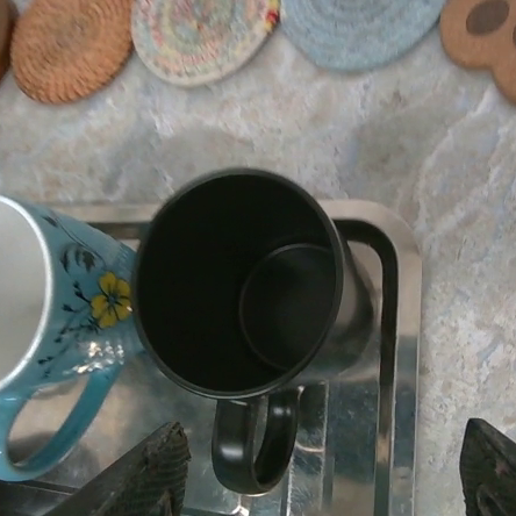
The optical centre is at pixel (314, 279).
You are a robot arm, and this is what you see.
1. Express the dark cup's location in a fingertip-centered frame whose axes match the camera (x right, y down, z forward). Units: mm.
[-36, -22, 156]
